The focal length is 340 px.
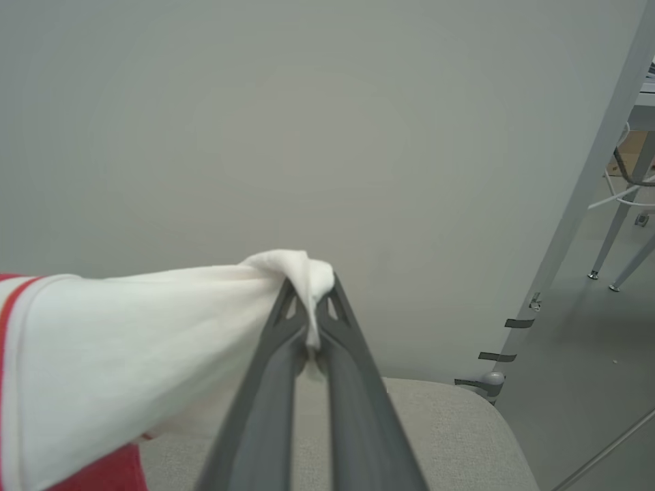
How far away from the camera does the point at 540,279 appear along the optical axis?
1.950 feet

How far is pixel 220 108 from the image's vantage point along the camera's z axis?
48.9 centimetres

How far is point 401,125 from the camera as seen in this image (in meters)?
0.482

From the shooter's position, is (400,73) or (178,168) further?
(178,168)

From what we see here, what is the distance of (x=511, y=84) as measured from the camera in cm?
44.3

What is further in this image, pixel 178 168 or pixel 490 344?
pixel 490 344

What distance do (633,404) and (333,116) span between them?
128.9 centimetres

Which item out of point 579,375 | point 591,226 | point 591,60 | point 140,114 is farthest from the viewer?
point 591,226

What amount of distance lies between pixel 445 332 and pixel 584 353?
2.891 feet

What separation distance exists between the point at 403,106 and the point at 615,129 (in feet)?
0.935

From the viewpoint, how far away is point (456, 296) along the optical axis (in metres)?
0.630

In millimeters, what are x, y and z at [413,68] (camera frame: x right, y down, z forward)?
(111, -231, 443)

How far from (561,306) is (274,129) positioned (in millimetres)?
1432

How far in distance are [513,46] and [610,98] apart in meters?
0.145

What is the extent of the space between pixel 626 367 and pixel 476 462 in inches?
43.63

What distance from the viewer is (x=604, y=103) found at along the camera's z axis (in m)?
0.443

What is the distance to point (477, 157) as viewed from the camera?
496mm

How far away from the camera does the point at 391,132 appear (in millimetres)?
488

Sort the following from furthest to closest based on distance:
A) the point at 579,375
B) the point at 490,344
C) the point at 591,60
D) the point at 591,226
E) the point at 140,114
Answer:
the point at 591,226
the point at 579,375
the point at 490,344
the point at 140,114
the point at 591,60

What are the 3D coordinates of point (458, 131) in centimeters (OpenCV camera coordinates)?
(18.3, -15.9, 48.0)

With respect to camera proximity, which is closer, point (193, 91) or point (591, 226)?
point (193, 91)

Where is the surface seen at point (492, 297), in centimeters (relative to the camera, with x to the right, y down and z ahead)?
(29.6, 9.4, 62.4)

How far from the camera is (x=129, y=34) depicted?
44.4 cm
